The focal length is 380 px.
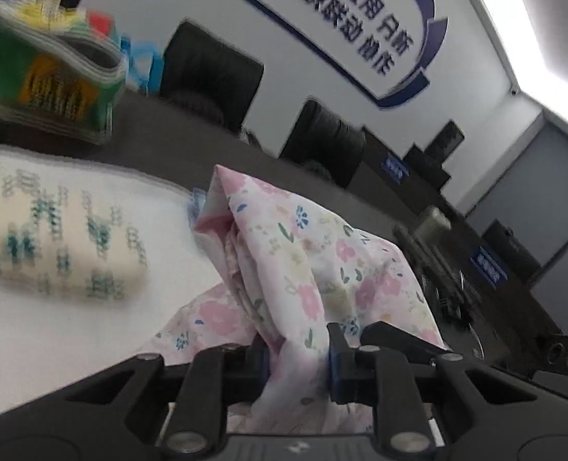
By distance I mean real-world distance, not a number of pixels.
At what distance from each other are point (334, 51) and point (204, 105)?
166.0 cm

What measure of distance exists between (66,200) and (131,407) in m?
0.33

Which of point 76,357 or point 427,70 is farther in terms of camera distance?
point 427,70

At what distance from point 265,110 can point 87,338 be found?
9.325 ft

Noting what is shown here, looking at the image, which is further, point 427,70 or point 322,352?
point 427,70

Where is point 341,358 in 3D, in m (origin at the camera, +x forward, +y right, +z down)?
(0.107, 0.017, 0.037)

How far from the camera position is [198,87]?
1561mm

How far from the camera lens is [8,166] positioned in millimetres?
345

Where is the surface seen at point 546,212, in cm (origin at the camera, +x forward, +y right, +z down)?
(367.6, 304.1, -23.9)

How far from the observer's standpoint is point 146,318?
37.3 cm

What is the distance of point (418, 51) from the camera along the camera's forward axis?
3.06 metres

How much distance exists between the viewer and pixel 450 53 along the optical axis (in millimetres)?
3191

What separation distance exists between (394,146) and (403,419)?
4.00 m

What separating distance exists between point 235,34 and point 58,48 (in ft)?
7.48

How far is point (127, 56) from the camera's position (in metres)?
0.57

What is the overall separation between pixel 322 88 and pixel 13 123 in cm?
284.9

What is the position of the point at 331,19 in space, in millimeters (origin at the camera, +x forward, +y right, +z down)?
(2575, 345, -1616)

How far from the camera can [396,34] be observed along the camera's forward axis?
2.87 metres

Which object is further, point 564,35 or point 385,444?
point 564,35

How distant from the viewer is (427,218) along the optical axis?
146.8 cm

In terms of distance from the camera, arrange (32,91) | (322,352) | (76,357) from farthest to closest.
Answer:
(32,91) > (76,357) > (322,352)

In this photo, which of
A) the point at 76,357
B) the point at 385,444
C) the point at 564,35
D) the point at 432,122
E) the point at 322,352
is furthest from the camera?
the point at 432,122

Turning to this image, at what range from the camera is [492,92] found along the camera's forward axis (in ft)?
12.39
